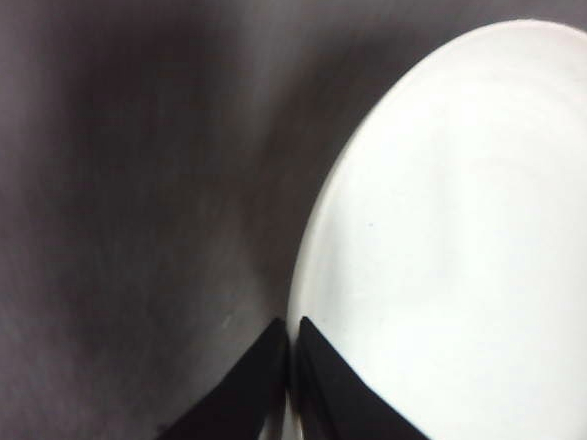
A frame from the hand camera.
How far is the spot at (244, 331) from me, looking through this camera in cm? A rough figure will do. 20
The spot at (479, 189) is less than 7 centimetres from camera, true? No.
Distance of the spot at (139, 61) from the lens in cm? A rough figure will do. 19
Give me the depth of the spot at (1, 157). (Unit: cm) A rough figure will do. 18
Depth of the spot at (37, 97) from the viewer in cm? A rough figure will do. 18
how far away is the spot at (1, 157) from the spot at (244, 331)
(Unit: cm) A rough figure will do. 12
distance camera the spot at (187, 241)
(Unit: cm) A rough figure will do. 19
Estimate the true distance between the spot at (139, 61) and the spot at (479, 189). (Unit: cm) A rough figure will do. 15
